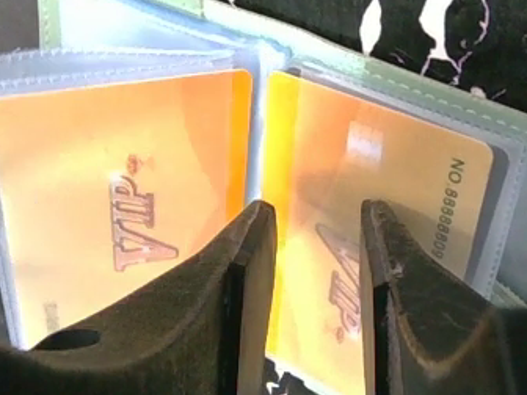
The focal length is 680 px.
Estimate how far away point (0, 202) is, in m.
0.13
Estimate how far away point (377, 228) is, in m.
0.12
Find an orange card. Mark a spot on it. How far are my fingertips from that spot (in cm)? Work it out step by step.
Where the fingertips would meet: pixel (313, 216), depth ≈ 14.9 cm
Orange card: pixel (119, 155), depth ≈ 14.2 cm
Ahead = object depth − fingertip depth = 14.2 − 14.9 = -0.7 cm
Right of the fingertips ≈ -4.0 cm
Down from the fingertips ≈ -1.3 cm
Straight-line distance = √(ahead² + right² + down²) = √((-0.7)² + (-4.0)² + (-1.3)²) = 4.3 cm
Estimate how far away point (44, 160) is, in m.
0.13
